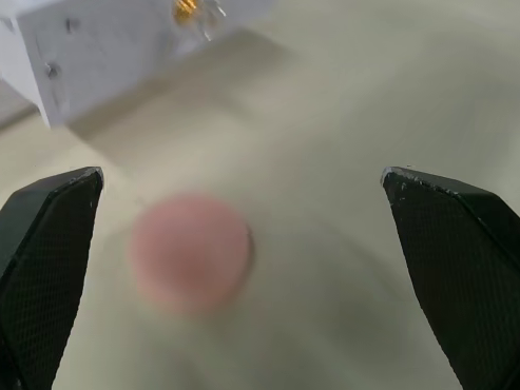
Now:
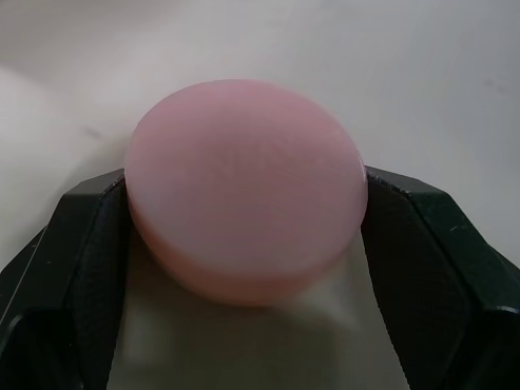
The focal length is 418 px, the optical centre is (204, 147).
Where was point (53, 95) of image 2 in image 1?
[118, 168]
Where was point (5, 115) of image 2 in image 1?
hidden
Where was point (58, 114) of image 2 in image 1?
[117, 178]
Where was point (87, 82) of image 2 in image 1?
[137, 164]
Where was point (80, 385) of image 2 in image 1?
on the gripper
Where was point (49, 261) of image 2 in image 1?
on the gripper
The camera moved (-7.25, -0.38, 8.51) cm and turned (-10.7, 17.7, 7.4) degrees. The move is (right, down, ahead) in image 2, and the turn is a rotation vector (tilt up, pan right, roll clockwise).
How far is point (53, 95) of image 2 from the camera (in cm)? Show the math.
In image 1: (118, 168)
Lens distortion: small
With the camera's turn undone = (118, 168) rotated by (10.7, -17.7, -7.4) degrees = (-33, 108)
Shift in x = -33 - 53 = -86 px
Pixels from centre = -33 - 204 = -237 px
Depth = (focal length × move right - pixels from centre × move ahead) / shift = (418 × (-7.25) - (-237) × 8.51) / (-86) = (-3030.5 - (-2016.87)) / (-86) = -1013.63 / (-86) = 11.8 cm
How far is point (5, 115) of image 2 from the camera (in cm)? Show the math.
In image 1: hidden, so can't triangulate
Depth by eye ≈ 11.3 cm
